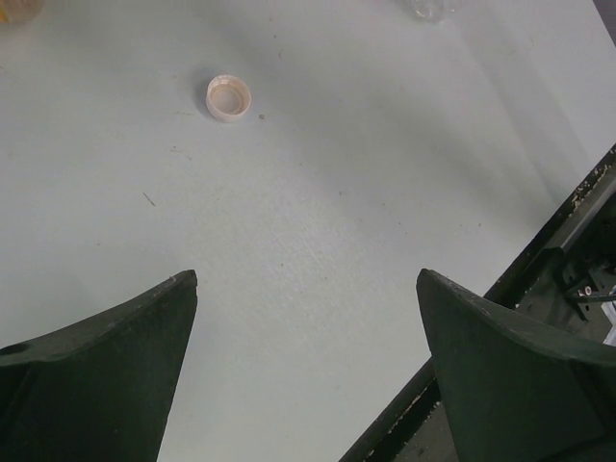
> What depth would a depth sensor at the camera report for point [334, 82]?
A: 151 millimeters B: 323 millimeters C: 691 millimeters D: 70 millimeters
B
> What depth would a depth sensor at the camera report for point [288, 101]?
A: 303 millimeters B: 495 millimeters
A
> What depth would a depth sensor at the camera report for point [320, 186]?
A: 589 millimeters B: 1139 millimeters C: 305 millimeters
C
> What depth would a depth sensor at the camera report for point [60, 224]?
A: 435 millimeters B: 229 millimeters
B
